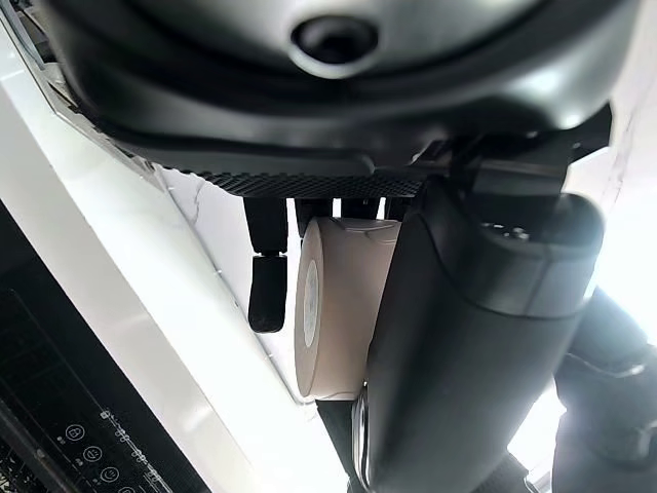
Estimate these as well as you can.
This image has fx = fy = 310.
Input: How far does the camera sit from the point at [446, 320] (cm)?
Output: Roughly 6.3 cm from the viewpoint.
Input: Range to the point at [486, 386] (cm)?
Output: Close to 6.6 cm.
Input: Camera-to-point at [625, 318] range (cm)?
Output: I'd say 8.5 cm.
Input: Now find how far the point at [338, 419] is from the point at [316, 367]. In cm, please.
Output: Roughly 2.0 cm in a straight line.
Input: Along the viewing direction, how far away is the point at [316, 367] (cm)?
Output: The camera is 9.8 cm from the point at [316, 367].
Input: Checking: how far is the point at [446, 320] from the point at [596, 464] (cm)?
Output: Roughly 7.6 cm.
Input: the depth at the point at [261, 67] (cm)?
Output: 5.0 cm or so.
